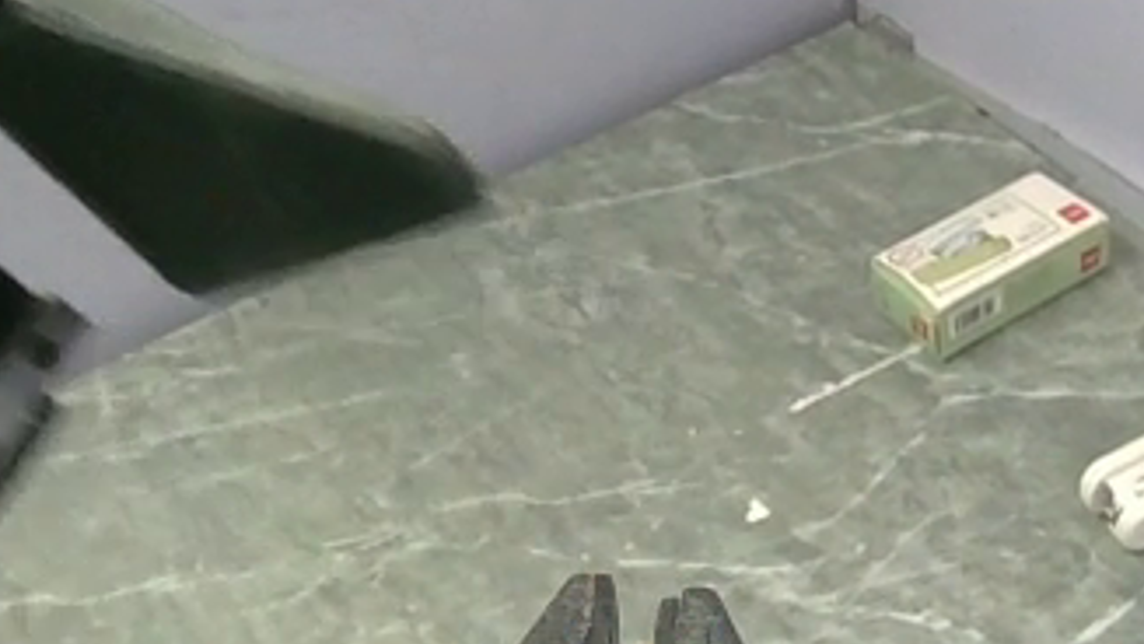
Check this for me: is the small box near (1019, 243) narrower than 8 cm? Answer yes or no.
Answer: Yes.
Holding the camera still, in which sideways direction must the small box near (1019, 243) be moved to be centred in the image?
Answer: Left.
